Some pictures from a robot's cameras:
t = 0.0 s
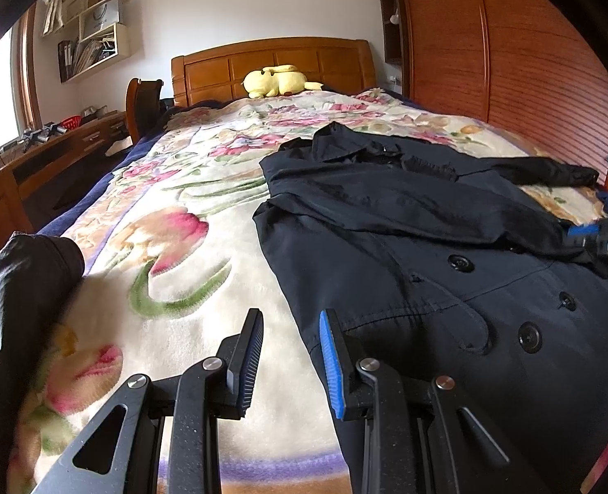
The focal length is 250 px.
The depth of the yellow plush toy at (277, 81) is 122.0 centimetres.
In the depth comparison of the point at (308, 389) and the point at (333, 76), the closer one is the point at (308, 389).
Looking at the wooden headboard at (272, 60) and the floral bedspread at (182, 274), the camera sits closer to the floral bedspread.
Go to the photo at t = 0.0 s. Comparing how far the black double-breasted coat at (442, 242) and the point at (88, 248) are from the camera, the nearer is the black double-breasted coat at (442, 242).
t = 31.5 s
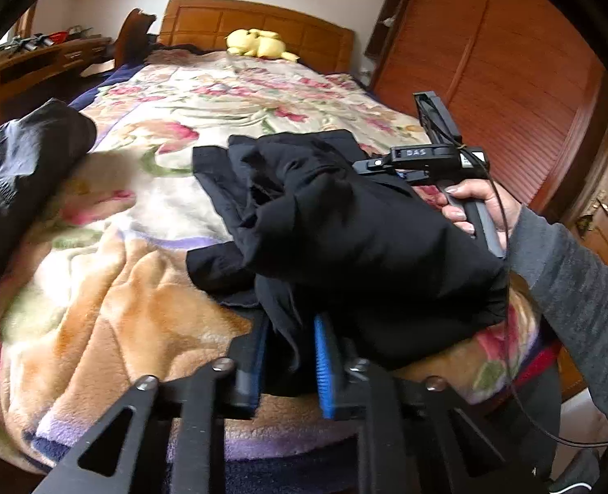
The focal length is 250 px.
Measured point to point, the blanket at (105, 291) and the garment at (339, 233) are 13.1 centimetres apart.
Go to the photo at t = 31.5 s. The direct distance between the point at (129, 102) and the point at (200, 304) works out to 58.3 centimetres.
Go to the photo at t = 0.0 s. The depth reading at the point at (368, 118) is 80.9 centimetres.
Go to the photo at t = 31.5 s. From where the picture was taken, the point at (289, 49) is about 137.0 centimetres away.
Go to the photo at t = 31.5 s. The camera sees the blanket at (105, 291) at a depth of 10.8 centimetres.
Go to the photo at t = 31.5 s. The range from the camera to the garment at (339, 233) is 11.2 centimetres.
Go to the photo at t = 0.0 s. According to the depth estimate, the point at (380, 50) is 140.6 centimetres from the camera.
